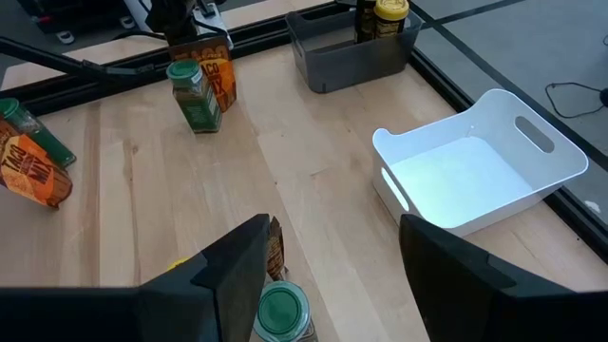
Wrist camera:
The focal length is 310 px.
The brown-orange packet at pixel (275, 249) appears at a camera distance of 27.3 centimeters.
In the comparison between the green-lid jar at pixel (281, 312) and the spot at (506, 31), the closer to the camera is the green-lid jar at pixel (281, 312).
From the look of it, the spot at (42, 92) is 54.7 centimeters from the camera.
As the crow flies, the brown-orange packet at pixel (275, 249) to the green-lid jar at pixel (281, 312) is 5.8 centimeters.
Looking at the spot at (270, 96) and the spot at (424, 19), the camera sits closer to the spot at (270, 96).
In this image, the depth of the spot at (414, 267) is roughly 9.3 centimeters.
The spot at (218, 70) is at a depth of 45.5 centimeters.
The spot at (402, 221) lies at roughly 10.3 centimeters from the camera.
